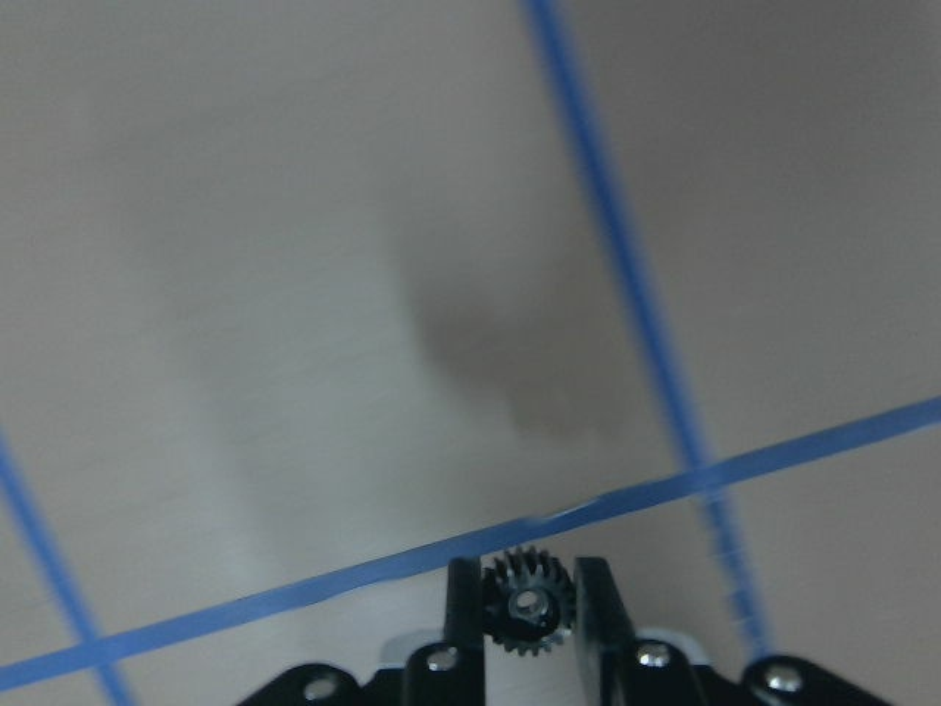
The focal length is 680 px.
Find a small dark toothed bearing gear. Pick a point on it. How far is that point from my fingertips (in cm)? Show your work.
Where the fingertips would meet: pixel (527, 599), depth ~ 16.0 cm
Small dark toothed bearing gear: pixel (527, 584), depth ~ 14.8 cm
Ahead = object depth - fingertip depth = 14.8 - 16.0 = -1.2 cm
Right of the fingertips ~ -0.1 cm
Down from the fingertips ~ -0.8 cm
Distance = sqrt(ahead**2 + right**2 + down**2) = sqrt((-1.2)**2 + (-0.1)**2 + (-0.8)**2) = 1.4 cm
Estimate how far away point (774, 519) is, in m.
0.237
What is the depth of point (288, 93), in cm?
21.0
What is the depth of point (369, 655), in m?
0.246
